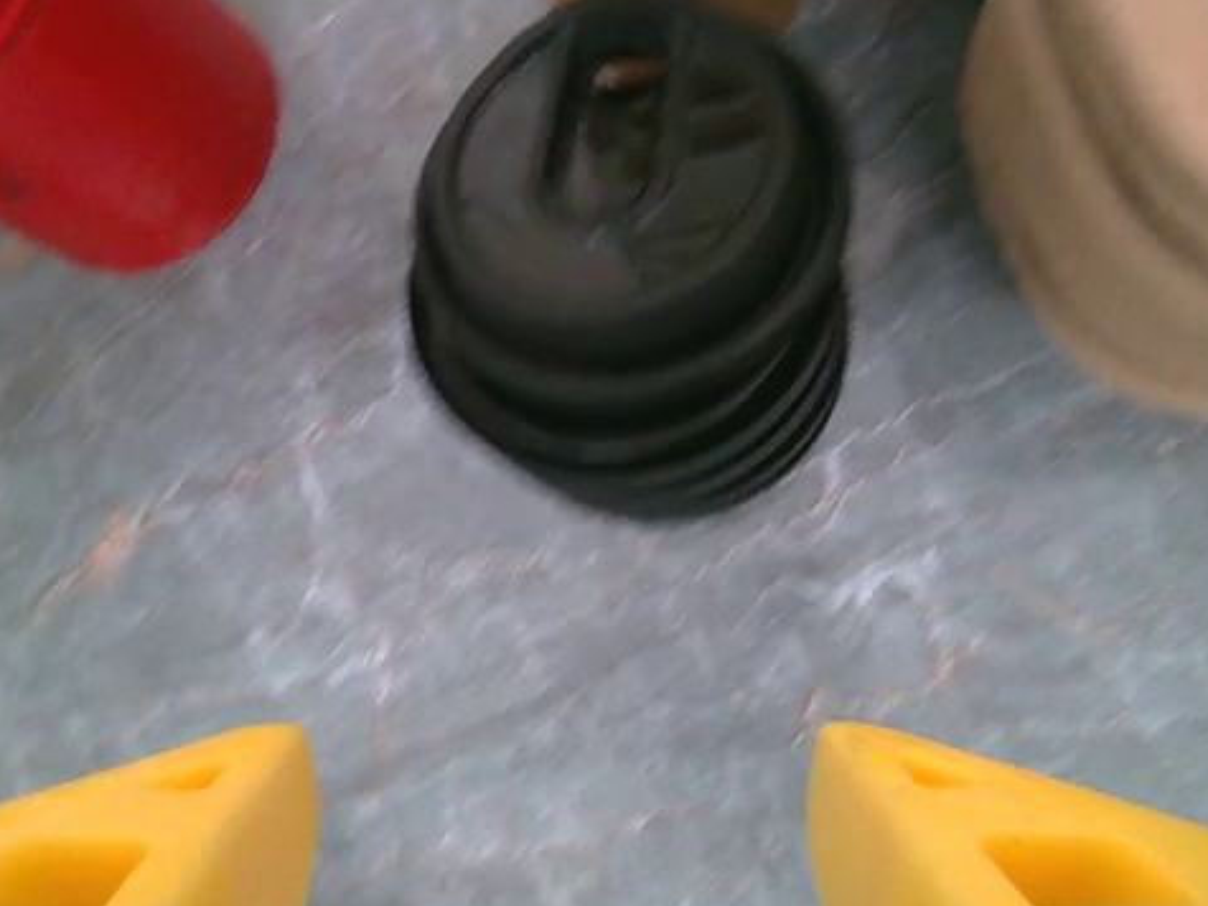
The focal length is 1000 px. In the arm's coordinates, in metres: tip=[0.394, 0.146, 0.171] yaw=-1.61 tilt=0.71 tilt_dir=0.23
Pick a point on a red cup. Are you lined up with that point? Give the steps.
Red cup: pixel (64, 90)
Where the gripper would land if lowered straight down: (703, 679)
Offset right in the picture: about -0.128 m
Offset up in the picture: about 0.128 m
Picture right, in the arm's axes = (cos(yaw), sin(yaw)) = (cos(-1.61), sin(-1.61)) = (-0.039, -0.999)
Picture up, in the arm's axes = (-sin(yaw), cos(yaw)) = (0.999, -0.039)
Move = offset right * picture right + offset up * picture up = -0.128 * (-0.039, -0.999) + 0.128 * (0.999, -0.039) = (0.133, 0.123) m
Target = tip + move = (0.394, 0.146) + (0.133, 0.123) = (0.527, 0.269) m
Distance to move = sqrt(0.133^2 + 0.123^2) = 0.181 m
Lined up (within 0.02 m)? 0.181 >= 0.02, so no
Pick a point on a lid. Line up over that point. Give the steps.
Lid: pixel (624, 184)
Where the gripper would land if lowered straight down: (703, 679)
Offset right in the picture: about -0.006 m
Offset up in the picture: about 0.097 m
Picture right, in the arm's axes = (cos(yaw), sin(yaw)) = (cos(-1.61), sin(-1.61)) = (-0.039, -0.999)
Picture up, in the arm's axes = (-sin(yaw), cos(yaw)) = (0.999, -0.039)
Move = offset right * picture right + offset up * picture up = -0.006 * (-0.039, -0.999) + 0.097 * (0.999, -0.039) = (0.097, 0.002) m
Target = tip + move = (0.394, 0.146) + (0.097, 0.002) = (0.491, 0.148) m
Distance to move = sqrt(0.097^2 + 0.002^2) = 0.097 m
Lined up to begin with (within 0.02 m)? 0.097 >= 0.02, so no
